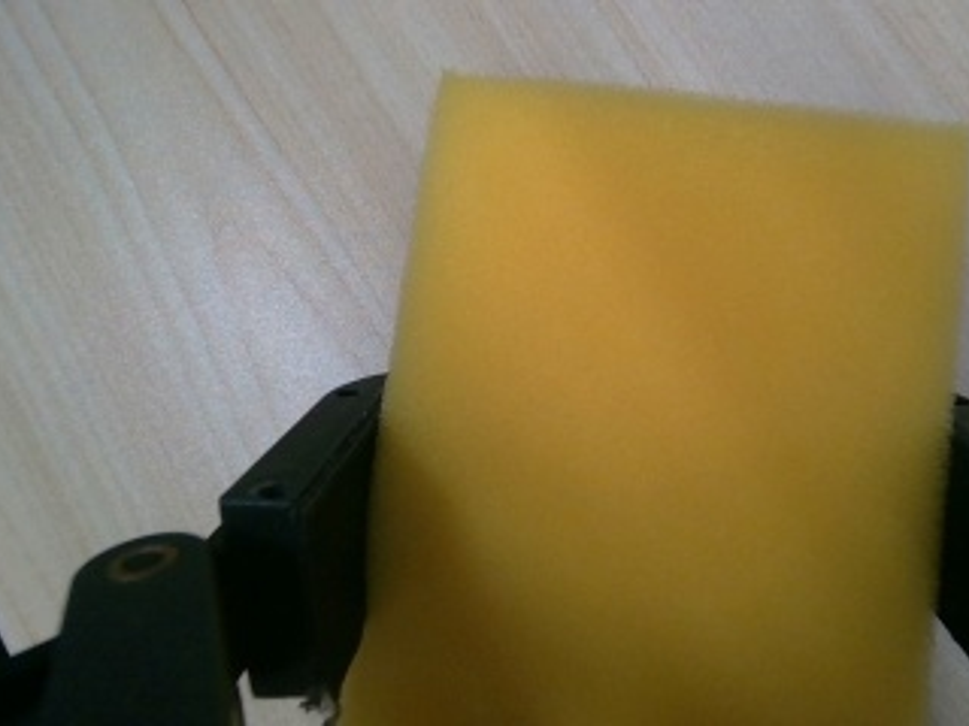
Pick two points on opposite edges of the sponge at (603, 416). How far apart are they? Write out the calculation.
True span ≈ 6.9 cm
Opposite edges: (385, 398), (946, 445)
Apparent span = √((946 - 385)² + (445 - 398)²) = 563 px
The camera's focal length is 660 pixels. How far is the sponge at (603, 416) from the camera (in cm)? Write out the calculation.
Distance = focal length · true span / apparent span = 660 · 6.9 / 563 = 8.1 cm
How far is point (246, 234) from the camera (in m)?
0.121
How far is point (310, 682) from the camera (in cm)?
6.9
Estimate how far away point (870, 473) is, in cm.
7.8
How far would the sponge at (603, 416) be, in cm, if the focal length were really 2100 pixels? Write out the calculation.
Distance = focal length · true span / apparent span = 2100 · 6.9 / 563 = 25.7 cm
